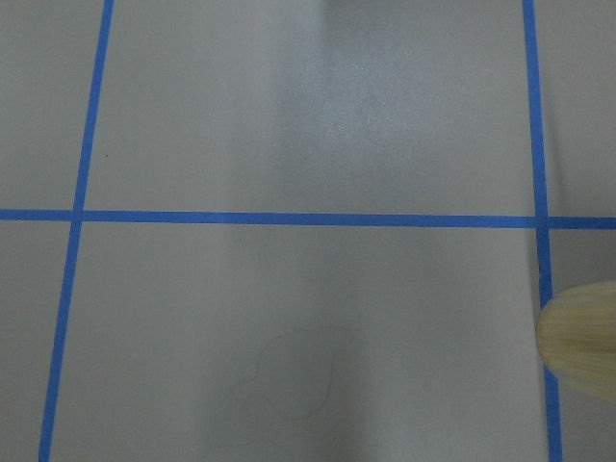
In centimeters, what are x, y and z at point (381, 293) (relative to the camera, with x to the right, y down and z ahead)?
(5.9, 5.2, 36.3)

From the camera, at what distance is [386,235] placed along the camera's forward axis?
371mm

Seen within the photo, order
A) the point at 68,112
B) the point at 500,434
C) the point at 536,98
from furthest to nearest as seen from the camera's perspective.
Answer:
the point at 68,112, the point at 536,98, the point at 500,434

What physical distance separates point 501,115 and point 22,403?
18.68 inches

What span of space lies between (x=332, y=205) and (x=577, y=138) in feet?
0.695

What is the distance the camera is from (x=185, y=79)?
415 millimetres

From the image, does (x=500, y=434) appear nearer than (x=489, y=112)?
Yes

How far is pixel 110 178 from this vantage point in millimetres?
404

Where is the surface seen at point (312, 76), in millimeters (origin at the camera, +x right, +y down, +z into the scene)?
(3, -139, 404)

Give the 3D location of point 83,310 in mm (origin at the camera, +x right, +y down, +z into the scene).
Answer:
(-195, 70, 383)

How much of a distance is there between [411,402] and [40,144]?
1.313ft

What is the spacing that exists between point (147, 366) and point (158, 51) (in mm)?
288

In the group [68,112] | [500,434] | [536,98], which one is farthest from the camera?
[68,112]

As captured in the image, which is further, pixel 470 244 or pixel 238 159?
pixel 238 159

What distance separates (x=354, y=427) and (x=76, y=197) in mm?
312

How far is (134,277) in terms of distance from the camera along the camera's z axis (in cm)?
38.5

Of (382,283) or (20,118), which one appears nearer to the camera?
(382,283)

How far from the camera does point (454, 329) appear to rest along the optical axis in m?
0.353

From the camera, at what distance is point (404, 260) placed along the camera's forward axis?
0.366 m

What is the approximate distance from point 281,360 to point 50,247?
0.230 meters

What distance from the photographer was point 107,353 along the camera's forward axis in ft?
1.228

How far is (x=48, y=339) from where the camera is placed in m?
0.381

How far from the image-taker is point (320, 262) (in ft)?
1.222
